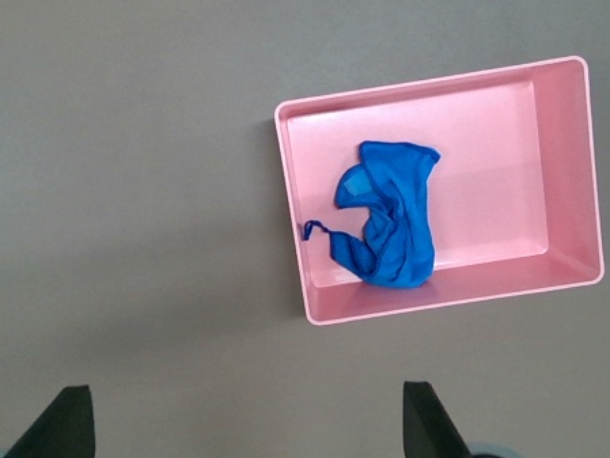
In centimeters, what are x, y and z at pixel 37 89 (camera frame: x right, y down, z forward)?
(-32.6, -17.1, 61.7)

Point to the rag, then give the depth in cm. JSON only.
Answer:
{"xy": [389, 230], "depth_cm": 63.1}

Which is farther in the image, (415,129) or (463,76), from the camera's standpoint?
(415,129)

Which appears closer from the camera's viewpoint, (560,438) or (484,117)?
(484,117)

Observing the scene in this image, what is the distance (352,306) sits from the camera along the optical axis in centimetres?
60.9

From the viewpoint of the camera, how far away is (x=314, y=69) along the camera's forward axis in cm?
62.2

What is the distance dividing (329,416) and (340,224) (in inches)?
10.13

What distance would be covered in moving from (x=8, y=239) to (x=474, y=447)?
66.7cm

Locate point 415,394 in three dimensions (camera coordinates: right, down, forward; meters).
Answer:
(0.029, 0.044, 0.144)

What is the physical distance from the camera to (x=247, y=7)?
1.987ft

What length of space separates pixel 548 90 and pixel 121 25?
1.658 feet

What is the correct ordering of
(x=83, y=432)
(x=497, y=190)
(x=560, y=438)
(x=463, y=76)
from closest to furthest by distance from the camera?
(x=83, y=432)
(x=463, y=76)
(x=497, y=190)
(x=560, y=438)

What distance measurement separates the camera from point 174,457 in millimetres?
714

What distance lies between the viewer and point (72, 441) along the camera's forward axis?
0.448 ft

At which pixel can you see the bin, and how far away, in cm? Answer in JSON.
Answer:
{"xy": [565, 166], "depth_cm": 60.5}

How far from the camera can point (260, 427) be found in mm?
708

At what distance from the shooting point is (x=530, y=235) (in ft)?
2.194

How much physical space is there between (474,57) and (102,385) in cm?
62.8

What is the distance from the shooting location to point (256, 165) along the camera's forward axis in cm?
64.2
